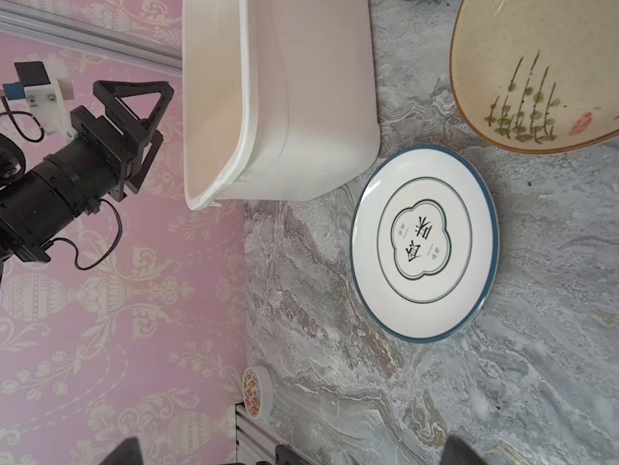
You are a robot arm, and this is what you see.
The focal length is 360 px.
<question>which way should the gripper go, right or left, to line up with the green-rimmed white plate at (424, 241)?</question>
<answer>Right</answer>
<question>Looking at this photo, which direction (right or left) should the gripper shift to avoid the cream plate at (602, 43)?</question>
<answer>Left</answer>
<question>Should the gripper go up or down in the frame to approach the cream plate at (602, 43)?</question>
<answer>Up</answer>
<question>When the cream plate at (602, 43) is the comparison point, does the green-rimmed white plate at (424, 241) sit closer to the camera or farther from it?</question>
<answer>Farther</answer>
